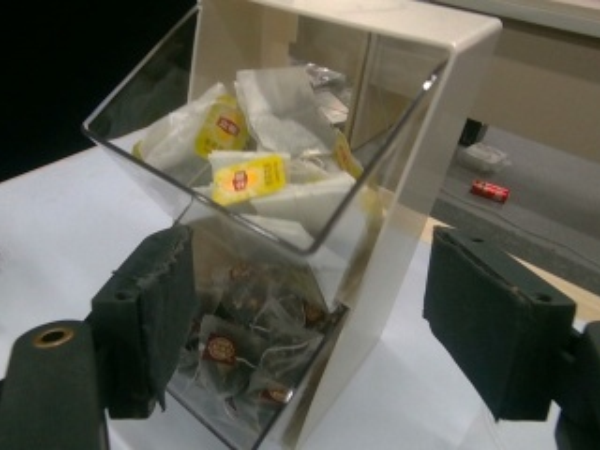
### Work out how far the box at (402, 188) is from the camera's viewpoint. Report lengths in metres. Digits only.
0.182

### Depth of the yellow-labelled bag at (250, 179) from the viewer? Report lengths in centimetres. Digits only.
17.4

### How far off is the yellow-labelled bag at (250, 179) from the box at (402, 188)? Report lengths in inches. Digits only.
2.6

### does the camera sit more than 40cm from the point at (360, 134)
nope

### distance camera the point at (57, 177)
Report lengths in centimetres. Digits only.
47.3

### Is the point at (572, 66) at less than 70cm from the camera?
nope

